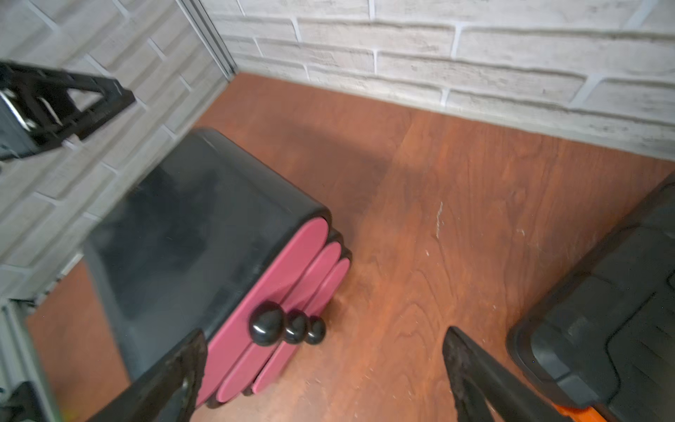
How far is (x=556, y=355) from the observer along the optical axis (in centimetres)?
18.9

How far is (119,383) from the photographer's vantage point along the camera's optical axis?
1.179 feet

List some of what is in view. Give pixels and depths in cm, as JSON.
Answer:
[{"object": "round black knob", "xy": [267, 325], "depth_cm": 17.2}]

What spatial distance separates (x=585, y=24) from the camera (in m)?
0.25

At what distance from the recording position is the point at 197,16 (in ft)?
1.90

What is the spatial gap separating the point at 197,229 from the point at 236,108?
452 mm

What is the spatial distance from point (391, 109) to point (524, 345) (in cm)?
38.0

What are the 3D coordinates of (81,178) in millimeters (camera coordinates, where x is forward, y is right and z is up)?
(520, -536, 59)

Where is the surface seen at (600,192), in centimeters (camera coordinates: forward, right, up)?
(29.9, 34.9, 1.8)

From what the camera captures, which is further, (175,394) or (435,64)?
(435,64)

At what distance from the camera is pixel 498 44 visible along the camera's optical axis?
306 millimetres

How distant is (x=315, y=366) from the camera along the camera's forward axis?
0.979 ft

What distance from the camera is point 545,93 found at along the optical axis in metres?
0.32

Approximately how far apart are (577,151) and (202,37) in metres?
0.80

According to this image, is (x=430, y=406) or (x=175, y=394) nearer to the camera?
(x=175, y=394)

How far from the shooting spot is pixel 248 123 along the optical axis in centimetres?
54.3

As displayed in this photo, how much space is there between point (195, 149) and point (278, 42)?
1.173 ft
